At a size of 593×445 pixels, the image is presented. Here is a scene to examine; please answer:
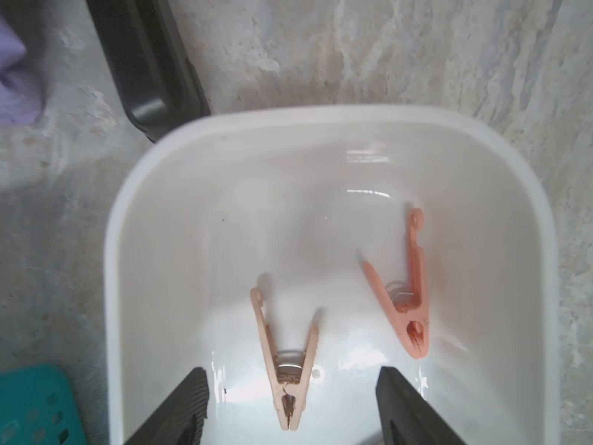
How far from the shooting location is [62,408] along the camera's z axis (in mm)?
143

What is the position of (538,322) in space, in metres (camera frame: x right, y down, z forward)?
(0.095, 0.037, 0.098)

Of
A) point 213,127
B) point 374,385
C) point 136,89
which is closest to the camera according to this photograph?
point 213,127

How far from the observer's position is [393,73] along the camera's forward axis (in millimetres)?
160

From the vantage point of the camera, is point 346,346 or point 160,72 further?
point 346,346

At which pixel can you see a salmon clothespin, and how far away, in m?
[409,304], 0.146 m

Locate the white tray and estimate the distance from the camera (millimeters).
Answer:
(112, 269), 90 millimeters

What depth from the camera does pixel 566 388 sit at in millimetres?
151

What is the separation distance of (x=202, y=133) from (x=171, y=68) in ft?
0.219

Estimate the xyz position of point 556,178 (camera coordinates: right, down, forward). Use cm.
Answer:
(15.7, -2.5, 15.5)

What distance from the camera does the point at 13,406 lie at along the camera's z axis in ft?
0.390

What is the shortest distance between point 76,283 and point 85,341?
0.036 metres

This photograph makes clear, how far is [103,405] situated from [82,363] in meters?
0.030

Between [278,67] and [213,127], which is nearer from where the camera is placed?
[213,127]

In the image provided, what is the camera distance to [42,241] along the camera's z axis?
161mm

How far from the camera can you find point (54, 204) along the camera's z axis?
6.37 inches

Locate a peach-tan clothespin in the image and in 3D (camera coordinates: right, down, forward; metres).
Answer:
[289,388], at (-0.005, 0.094, 0.147)

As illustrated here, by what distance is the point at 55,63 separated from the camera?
163mm

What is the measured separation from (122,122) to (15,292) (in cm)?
12.9

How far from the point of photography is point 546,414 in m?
0.095
